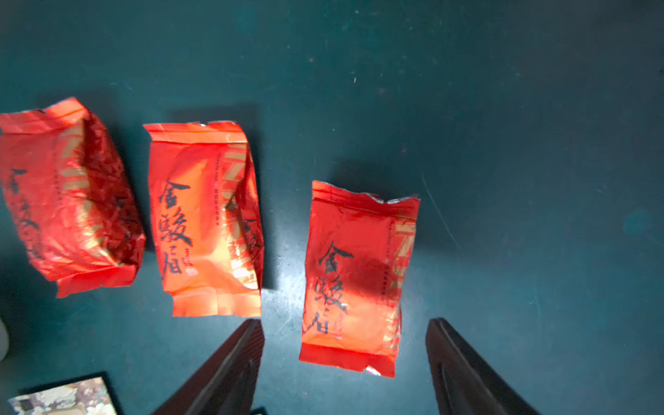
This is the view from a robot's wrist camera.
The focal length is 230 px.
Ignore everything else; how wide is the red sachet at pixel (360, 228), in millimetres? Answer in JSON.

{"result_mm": 50}

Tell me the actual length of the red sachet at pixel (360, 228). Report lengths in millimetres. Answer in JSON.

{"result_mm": 95}

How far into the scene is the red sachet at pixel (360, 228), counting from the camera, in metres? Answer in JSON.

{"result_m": 0.119}

